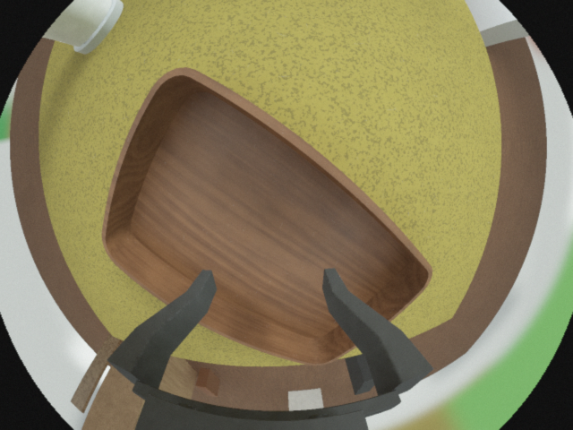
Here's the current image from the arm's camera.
true distance pixel (269, 310) to pixel (183, 36) ... 29.8cm.
proximity winner pixel (183, 36) vs pixel (155, 247) ... Pixel (183, 36).
the tray at (250, 222) depth estimate ... 15.7cm.
pixel (112, 125) depth estimate ... 12.0cm.
depth at pixel (158, 268) ... 15.6cm.
depth to pixel (269, 310) ... 19.2cm.
pixel (367, 22) depth estimate ... 9.9cm.
